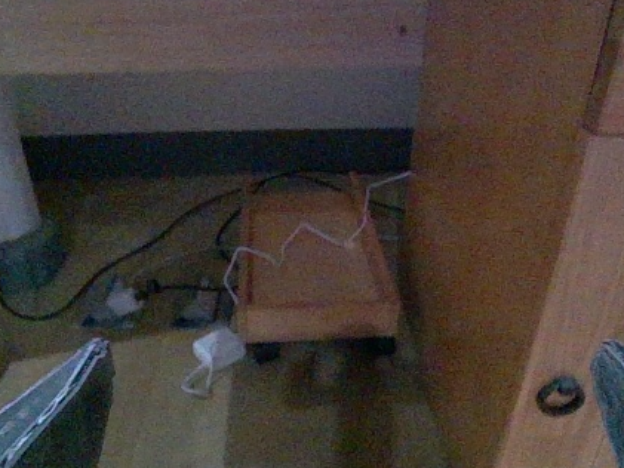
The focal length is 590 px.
Question: Between the white adapter at <215, 350> and the low wooden trolley at <314, 267>, how far is it?
Answer: 9.1 inches

Question: How far from the spot at <67, 416> is the spot at <169, 276>?
Answer: 39.7 inches

Question: I'd like to know the distance between the spot at <166, 393> and the spot at <126, 446>.
Answer: 3.7 inches

Question: Work out how much farther the low wooden trolley at <314, 267> lies from the camera than the white adapter at <215, 350> does.
Answer: 5.3 inches

Question: how far away is the spot at <169, 276> from the camera in this shot
Answer: 41.9 inches

Question: Is the spot at <97, 379> farther from the camera than the spot at <24, 251>, or is it the other way around?
Answer: the spot at <24, 251>

